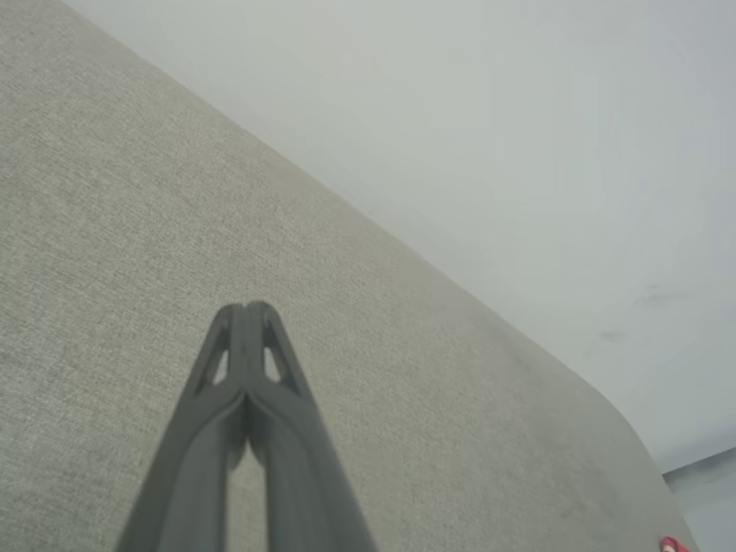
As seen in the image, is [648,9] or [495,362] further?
[648,9]

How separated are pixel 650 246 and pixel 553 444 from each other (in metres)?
0.471

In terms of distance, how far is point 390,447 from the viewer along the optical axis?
0.946ft

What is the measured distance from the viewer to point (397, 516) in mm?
262

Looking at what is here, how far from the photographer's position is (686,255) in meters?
0.826

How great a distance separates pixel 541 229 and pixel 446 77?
276mm

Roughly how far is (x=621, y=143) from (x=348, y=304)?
0.513 meters

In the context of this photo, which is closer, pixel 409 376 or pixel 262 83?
pixel 409 376

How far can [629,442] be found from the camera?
0.642 meters

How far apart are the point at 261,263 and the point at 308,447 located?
0.814ft

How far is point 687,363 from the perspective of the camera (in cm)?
99.0

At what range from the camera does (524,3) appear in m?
0.574

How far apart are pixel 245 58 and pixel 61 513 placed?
1.788 ft

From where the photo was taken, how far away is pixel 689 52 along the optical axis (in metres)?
0.631

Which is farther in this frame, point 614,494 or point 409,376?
point 614,494

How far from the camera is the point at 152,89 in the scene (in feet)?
1.181

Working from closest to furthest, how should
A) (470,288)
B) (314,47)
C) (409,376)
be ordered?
(409,376) < (314,47) < (470,288)

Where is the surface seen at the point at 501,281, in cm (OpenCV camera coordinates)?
(20.4, 0.9, 82.9)

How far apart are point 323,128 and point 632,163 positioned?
408 mm

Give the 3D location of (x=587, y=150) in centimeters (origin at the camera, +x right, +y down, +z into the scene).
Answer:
(27.7, -16.2, 69.8)

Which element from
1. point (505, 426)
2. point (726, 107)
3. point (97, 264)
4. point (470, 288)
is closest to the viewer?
point (97, 264)

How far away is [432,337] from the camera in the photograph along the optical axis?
1.363ft

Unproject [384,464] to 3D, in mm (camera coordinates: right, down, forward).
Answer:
(8, 104, 276)
